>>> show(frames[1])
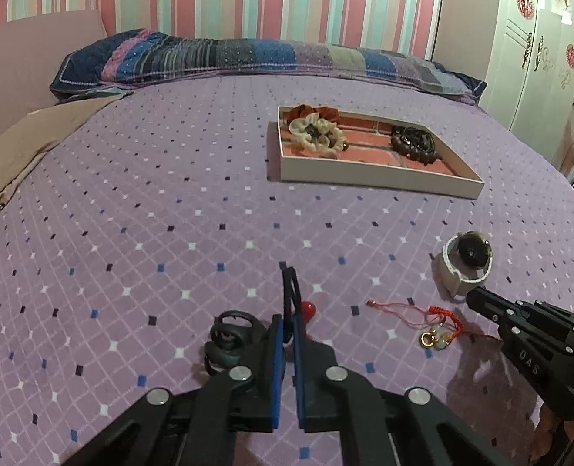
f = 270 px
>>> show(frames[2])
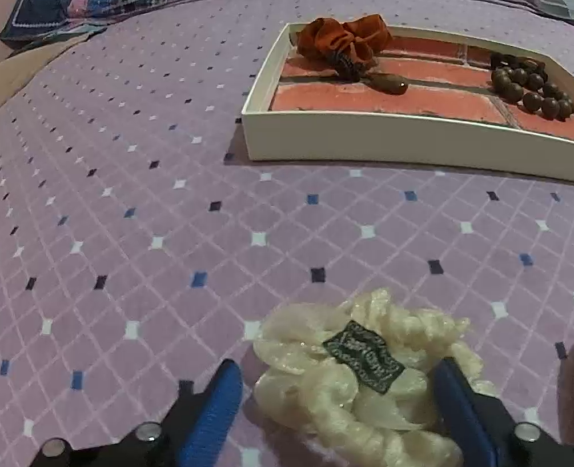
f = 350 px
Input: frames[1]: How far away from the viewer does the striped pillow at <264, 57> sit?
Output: 0.922 metres.
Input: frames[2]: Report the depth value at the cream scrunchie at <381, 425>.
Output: 0.089 metres.
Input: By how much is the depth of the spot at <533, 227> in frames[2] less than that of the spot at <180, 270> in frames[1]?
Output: 0.053 metres.
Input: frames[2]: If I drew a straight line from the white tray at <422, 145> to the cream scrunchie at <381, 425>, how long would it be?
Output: 0.160 metres.
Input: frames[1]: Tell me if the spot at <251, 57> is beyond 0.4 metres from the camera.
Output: Yes.
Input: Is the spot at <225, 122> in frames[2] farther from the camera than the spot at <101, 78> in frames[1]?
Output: No.
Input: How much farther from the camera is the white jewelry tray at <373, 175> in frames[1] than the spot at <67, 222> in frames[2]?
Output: 0.137 metres.
